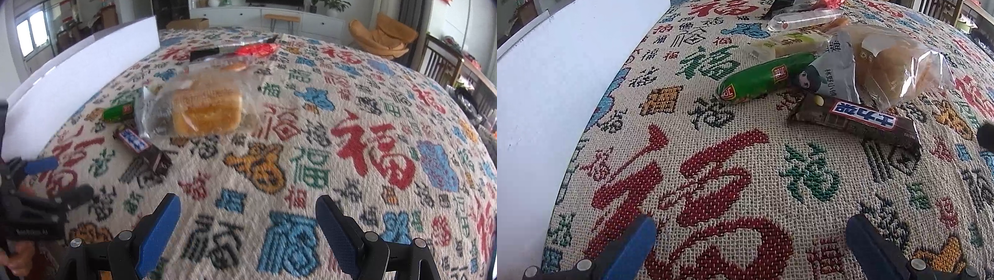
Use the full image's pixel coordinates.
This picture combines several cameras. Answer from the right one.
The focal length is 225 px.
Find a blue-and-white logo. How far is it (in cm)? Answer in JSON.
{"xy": [864, 115], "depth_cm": 13.1}
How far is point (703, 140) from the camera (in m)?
0.143
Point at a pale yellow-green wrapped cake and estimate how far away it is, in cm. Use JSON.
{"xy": [790, 45], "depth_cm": 19.6}
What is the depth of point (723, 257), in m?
0.100
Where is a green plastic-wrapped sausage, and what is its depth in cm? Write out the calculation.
Pixel: (765, 77)
Edge pixels: (761, 63), (772, 91)
Span in pixels = √((772 - 761)² + (91 - 63)²) = 30 px
Actual span ≈ 2.2 cm
Distance = focal length × actual span / span in pixels = 225 × 2.2 / 30 = 16.5 cm
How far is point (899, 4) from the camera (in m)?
1.667
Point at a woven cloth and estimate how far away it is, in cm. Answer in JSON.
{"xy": [710, 265], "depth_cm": 9.7}
